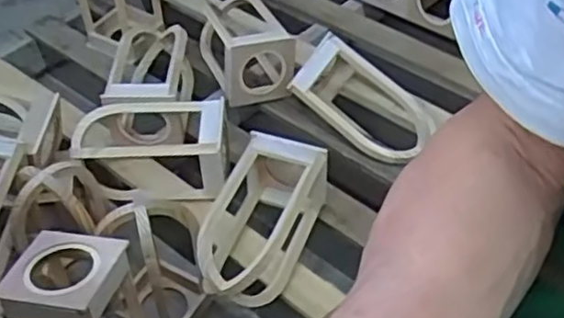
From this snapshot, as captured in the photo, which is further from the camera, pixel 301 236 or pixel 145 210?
pixel 301 236

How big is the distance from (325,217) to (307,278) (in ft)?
0.429

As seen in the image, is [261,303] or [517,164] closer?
[517,164]

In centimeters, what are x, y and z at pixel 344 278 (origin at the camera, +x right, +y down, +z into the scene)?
(10.6, 20.1, 112.8)

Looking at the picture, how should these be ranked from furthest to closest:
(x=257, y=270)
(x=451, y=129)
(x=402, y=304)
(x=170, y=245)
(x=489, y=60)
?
(x=170, y=245)
(x=257, y=270)
(x=451, y=129)
(x=489, y=60)
(x=402, y=304)

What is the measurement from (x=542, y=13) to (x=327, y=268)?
0.924 metres

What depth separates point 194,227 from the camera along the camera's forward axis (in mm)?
957

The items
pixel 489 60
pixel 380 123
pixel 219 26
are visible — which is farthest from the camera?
pixel 219 26

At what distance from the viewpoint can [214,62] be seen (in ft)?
4.519

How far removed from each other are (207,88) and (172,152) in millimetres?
318

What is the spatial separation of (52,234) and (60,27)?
0.791 m

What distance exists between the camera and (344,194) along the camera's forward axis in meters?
1.141

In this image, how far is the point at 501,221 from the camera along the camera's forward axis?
0.981 feet

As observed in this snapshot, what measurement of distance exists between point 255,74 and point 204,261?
1.647 feet

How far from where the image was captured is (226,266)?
101.7cm

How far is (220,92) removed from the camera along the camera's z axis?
133.9 cm

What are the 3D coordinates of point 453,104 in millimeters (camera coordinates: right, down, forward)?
(305, -95, 1228)

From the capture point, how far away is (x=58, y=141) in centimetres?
122.0

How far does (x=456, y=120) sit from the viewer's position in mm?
343

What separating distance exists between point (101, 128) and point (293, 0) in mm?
568

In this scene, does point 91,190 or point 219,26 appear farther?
point 219,26

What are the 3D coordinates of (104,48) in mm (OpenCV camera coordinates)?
(-367, -226, 1409)

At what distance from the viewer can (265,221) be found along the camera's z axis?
3.644ft
